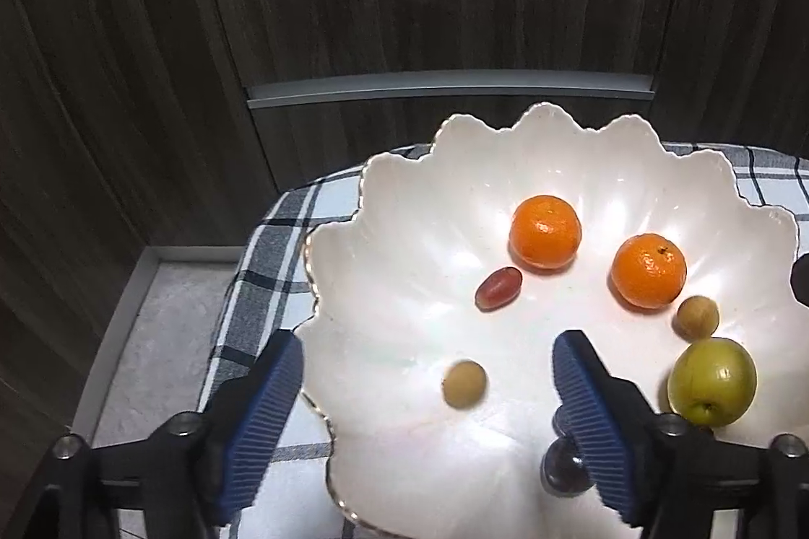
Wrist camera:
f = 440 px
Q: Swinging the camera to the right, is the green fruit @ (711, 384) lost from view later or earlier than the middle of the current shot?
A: later
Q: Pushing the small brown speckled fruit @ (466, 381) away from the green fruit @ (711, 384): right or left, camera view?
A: left
